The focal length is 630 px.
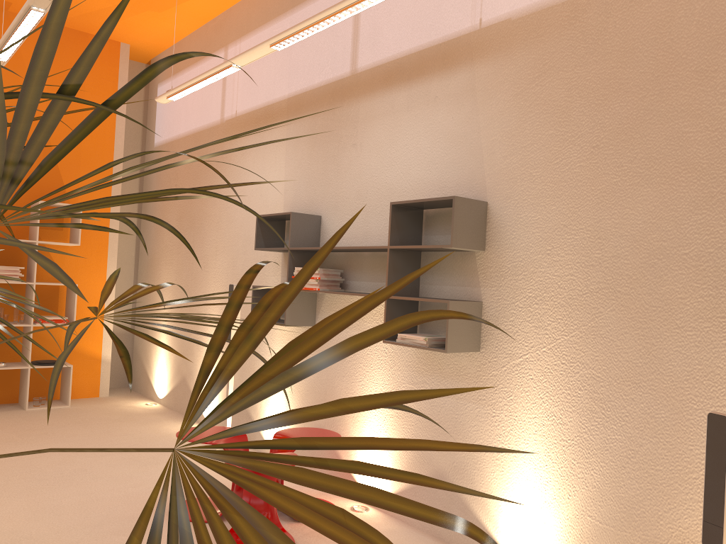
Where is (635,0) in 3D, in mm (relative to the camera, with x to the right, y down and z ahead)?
(1181, -1178, 2725)

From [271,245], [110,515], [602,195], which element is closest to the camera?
[602,195]

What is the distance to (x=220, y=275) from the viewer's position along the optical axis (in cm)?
565

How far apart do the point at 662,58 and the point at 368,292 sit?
2.12 meters

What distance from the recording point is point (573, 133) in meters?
2.93

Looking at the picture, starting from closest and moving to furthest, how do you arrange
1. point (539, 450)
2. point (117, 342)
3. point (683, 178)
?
point (117, 342) < point (683, 178) < point (539, 450)

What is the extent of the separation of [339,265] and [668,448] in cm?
236

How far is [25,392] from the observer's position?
19.7 feet

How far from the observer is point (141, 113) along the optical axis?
7.48m

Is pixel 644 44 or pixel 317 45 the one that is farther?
pixel 317 45

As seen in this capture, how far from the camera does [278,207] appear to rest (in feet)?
16.2

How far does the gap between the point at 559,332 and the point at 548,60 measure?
1.32 meters

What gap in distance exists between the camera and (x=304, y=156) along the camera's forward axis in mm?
4691

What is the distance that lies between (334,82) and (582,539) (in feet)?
10.6

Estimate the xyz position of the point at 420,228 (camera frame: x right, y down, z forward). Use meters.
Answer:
(0.33, -0.25, 3.66)

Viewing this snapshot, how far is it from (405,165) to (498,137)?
27.6 inches

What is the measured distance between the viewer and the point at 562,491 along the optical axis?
288 centimetres

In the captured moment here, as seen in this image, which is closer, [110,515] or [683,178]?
[683,178]

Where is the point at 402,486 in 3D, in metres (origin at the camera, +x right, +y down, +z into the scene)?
(0.23, 1.26, 3.69)

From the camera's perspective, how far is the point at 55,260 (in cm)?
646

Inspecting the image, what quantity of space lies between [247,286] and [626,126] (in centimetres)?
211

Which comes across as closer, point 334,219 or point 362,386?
point 362,386

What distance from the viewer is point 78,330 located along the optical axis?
661 centimetres
